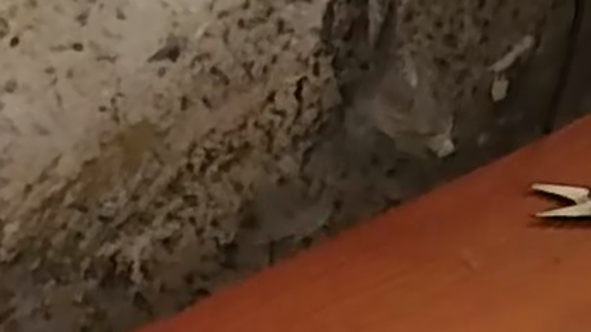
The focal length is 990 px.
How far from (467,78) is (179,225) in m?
0.285

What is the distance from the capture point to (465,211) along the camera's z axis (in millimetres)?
720

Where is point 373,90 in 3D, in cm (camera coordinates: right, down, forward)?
(6.0, -5.8, 76.0)

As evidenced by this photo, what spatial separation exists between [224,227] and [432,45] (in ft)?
0.741

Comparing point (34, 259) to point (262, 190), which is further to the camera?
point (262, 190)

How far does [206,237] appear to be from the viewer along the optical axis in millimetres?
813

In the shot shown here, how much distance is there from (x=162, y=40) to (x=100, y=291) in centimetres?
23.5

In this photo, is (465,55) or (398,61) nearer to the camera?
(398,61)

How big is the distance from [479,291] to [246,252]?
0.799 feet

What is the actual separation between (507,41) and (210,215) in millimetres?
301

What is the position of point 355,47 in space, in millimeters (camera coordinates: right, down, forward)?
(45, -89, 745)

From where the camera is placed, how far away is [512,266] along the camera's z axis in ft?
2.254

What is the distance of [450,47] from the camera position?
821mm

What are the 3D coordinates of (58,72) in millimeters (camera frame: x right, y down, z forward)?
(-142, -56, 614)

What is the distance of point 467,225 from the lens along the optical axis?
0.711 m

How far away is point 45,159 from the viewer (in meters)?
0.659

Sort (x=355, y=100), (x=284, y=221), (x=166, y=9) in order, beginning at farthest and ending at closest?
(x=284, y=221)
(x=355, y=100)
(x=166, y=9)

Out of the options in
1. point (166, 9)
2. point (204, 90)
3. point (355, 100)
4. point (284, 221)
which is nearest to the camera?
point (166, 9)

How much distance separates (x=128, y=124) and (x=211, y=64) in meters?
0.069

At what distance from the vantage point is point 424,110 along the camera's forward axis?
2.482 feet

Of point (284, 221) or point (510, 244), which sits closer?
point (510, 244)

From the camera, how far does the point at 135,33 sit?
62.9 centimetres

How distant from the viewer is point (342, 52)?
29.39 inches
